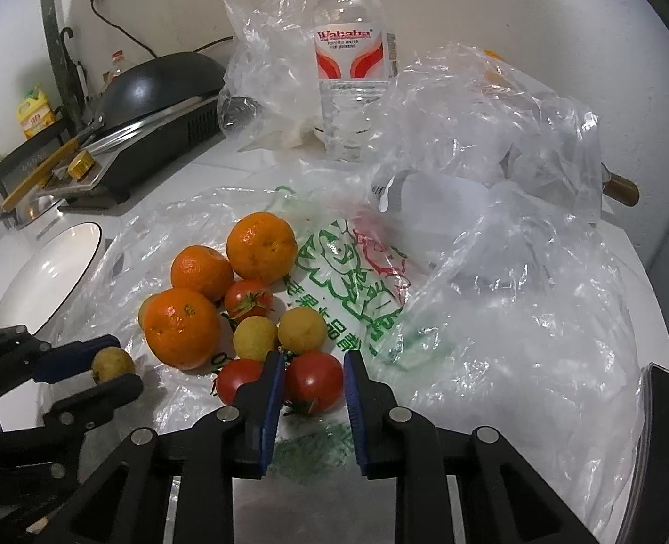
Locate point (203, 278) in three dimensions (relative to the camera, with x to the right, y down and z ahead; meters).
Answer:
(-0.074, 0.003, 0.153)

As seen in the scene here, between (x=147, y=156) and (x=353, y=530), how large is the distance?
1.493 ft

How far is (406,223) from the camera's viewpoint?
0.483 feet

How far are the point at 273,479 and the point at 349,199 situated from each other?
5.70 inches

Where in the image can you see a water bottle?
(351,69)

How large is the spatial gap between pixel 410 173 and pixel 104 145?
0.45 meters

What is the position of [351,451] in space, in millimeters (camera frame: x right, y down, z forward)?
(8, 74, 104)

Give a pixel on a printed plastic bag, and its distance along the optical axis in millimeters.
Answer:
(356, 286), 174 millimeters

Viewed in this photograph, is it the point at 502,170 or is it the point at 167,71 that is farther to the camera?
the point at 167,71

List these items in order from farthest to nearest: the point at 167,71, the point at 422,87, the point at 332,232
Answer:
the point at 167,71
the point at 332,232
the point at 422,87

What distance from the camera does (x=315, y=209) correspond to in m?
0.19

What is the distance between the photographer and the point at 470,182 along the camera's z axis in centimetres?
13.8

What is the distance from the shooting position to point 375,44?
159 mm

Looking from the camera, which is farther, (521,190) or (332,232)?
(332,232)

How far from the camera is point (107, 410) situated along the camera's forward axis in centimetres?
9.5

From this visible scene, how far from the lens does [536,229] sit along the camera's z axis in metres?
0.12

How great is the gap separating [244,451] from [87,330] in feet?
0.56

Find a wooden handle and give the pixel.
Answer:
(619,192)

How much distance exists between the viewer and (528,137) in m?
0.11

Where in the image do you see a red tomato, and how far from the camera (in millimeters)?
[313, 383], 114 millimeters

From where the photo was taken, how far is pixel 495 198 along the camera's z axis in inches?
5.20
